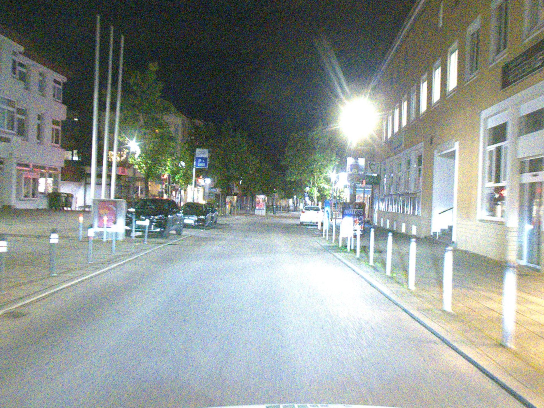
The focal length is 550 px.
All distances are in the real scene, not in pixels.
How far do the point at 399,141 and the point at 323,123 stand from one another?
2541 cm

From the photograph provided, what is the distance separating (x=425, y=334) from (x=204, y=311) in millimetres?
2951

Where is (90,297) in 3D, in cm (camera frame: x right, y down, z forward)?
(-279, 137, 850)

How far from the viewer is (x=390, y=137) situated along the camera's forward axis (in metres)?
38.4

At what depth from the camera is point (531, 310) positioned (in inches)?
320

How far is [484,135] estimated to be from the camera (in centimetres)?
1748

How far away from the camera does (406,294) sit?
938 centimetres

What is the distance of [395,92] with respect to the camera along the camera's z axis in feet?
118

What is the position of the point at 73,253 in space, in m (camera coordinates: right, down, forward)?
(-5.21, 1.23, 14.53)

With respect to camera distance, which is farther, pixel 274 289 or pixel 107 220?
pixel 107 220

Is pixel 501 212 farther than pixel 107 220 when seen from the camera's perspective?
No

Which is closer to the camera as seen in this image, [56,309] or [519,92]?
[56,309]

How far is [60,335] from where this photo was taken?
620cm

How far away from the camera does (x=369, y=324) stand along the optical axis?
710cm

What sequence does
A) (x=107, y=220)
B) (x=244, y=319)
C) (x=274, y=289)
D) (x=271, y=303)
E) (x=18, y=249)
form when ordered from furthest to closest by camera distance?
(x=107, y=220) > (x=18, y=249) > (x=274, y=289) > (x=271, y=303) > (x=244, y=319)

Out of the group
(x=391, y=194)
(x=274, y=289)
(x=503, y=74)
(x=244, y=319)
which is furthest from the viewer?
(x=391, y=194)

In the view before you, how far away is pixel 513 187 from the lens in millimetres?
15107

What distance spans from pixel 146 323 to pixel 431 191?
20.1 meters

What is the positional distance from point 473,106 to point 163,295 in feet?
46.3

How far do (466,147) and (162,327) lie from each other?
1553 centimetres

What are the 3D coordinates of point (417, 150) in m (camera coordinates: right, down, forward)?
(7.52, -2.64, 28.22)

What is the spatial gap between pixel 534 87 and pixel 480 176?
452 centimetres

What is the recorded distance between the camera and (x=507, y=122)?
52.2 ft
